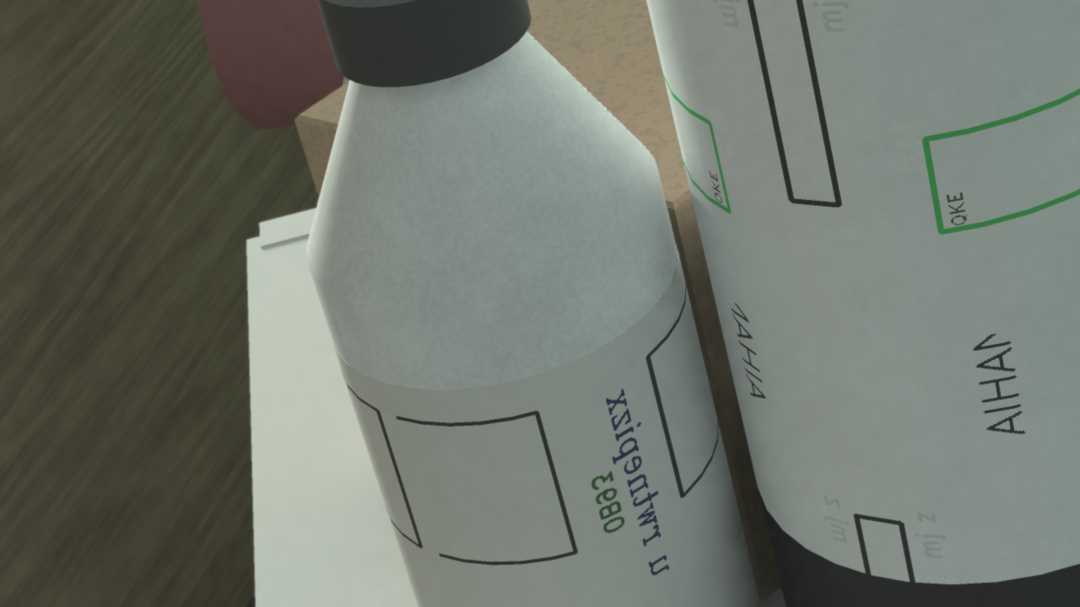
**Do you think point (1012, 338) or point (353, 447) is closer to the camera?**
point (1012, 338)

**Measure point (704, 178) to point (180, 81), straight line. Answer in cm.**
93.4

**i need the depth for point (751, 258)
Answer in cm.**
37.1

**Guess how far point (618, 568) is from the lens. Answer in cm.**
39.8

**Please verify whether the lens is less than 80 centimetres from point (180, 81).**
No

**i need the depth for point (96, 69)
Answer in cm.**
120.6

**Find the depth of point (704, 178). Answer in cm.**
37.3

**Could you tell me how far apart point (353, 447) and point (1012, 338) really are in cm?**
20.1

